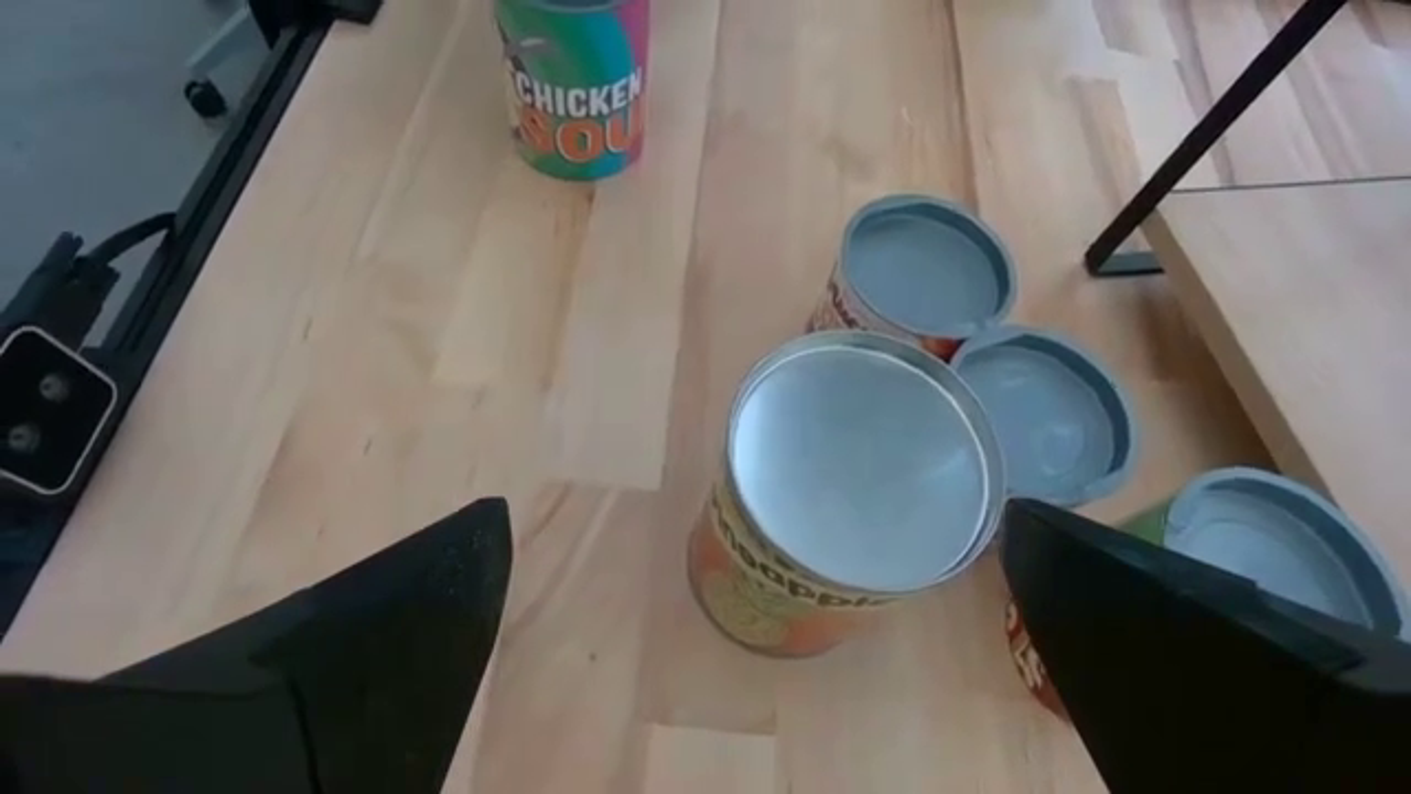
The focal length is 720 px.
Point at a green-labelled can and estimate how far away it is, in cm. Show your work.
Position in the image: (574, 78)
Opposite edges: (510, 90), (647, 90)
Apparent span = 647 - 510 = 137 px
Physical span ~ 5.7 cm
Depth = focal length * physical span / apparent span = 720 * 5.7 / 137 = 30.0 cm
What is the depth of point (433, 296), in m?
0.29
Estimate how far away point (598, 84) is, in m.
0.29
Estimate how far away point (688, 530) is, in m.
0.26
